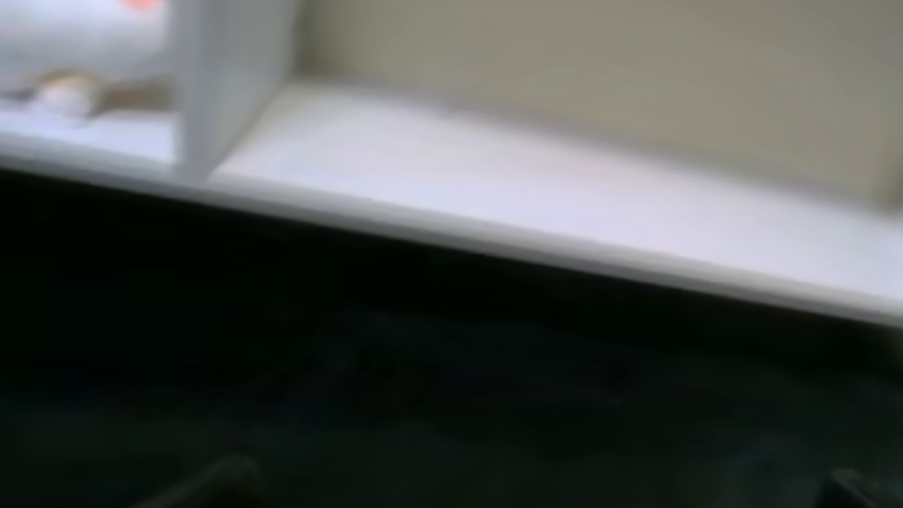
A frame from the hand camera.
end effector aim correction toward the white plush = Left 21 cm, up 5 cm.
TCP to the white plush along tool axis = 20 cm.
